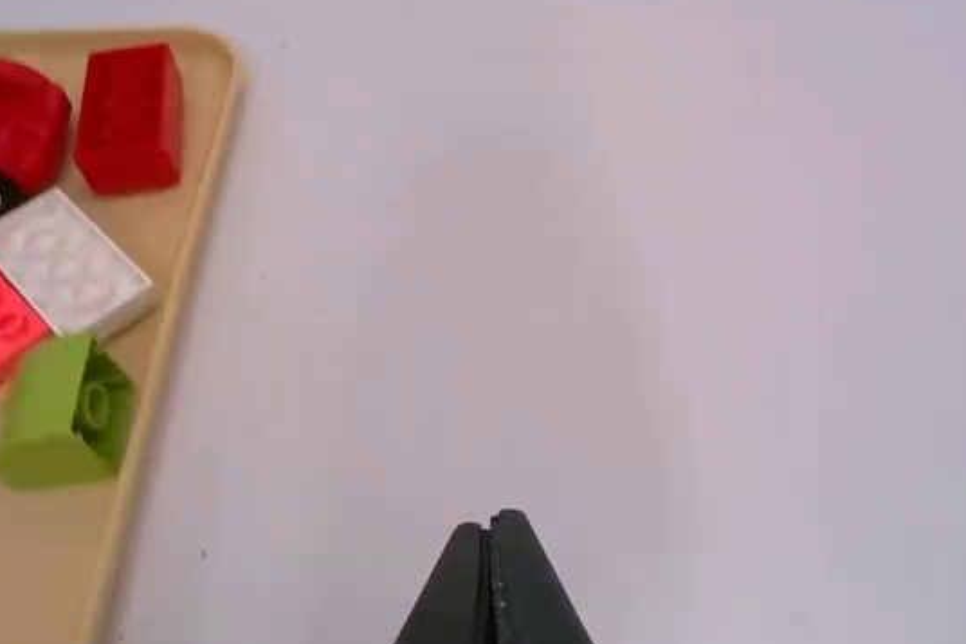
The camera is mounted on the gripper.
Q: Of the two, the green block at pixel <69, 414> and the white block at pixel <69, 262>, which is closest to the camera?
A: The green block
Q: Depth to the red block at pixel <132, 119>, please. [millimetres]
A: About 247 mm
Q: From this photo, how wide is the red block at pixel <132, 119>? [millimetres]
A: About 35 mm
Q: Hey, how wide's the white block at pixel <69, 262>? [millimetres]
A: About 32 mm
